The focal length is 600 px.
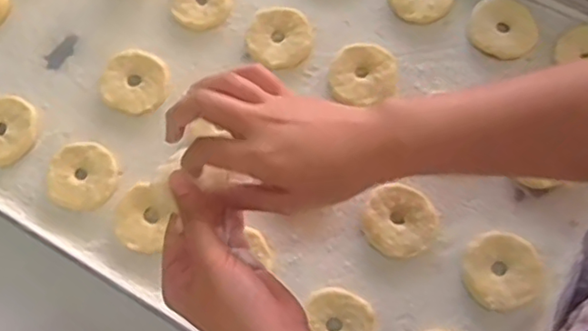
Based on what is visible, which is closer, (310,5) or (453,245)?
(453,245)

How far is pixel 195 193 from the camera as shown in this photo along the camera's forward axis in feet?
1.258

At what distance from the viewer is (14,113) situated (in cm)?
51.4

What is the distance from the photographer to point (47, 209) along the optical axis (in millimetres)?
503

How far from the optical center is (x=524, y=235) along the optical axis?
19.79 inches

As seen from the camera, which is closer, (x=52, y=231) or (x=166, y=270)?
(x=166, y=270)

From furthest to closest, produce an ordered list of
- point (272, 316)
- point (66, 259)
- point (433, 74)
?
point (433, 74), point (66, 259), point (272, 316)

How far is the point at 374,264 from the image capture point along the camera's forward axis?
1.627 feet

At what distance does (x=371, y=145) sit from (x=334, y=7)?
0.702 ft

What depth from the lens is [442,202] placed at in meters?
0.505

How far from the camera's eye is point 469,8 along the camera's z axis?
0.542 metres

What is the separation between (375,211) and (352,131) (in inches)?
5.25

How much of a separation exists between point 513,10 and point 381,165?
0.250m

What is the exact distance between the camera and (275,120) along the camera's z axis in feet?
1.236

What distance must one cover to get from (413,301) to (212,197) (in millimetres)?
194

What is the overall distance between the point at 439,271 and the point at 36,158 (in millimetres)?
350

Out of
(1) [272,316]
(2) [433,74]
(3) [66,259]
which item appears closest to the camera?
(1) [272,316]

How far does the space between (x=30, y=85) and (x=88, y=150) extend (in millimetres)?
88

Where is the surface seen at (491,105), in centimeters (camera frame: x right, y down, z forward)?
(12.1, -3.8, 37.7)

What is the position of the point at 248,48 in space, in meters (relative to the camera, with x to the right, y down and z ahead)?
(-0.041, -0.105, 0.530)

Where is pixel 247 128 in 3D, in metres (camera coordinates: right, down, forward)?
(-0.030, -0.024, 0.377)

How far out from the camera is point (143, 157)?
1.674ft

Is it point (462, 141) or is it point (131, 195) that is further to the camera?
point (131, 195)
